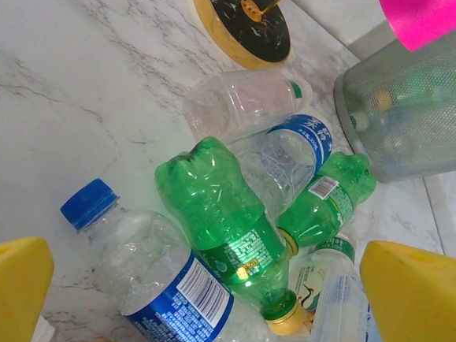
A vertical line sweeps across the photo from right to left. Which does it reach last, the blue-capped bottle @ (281, 164) or the green bottle @ (202, 187)? Format: JSON
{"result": "the green bottle"}
To crop this photo so the green bottle @ (202, 187) is cut out but the blue-capped bottle @ (281, 164) stays in, which side should be trimmed: right or left? Format: JSON
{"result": "left"}
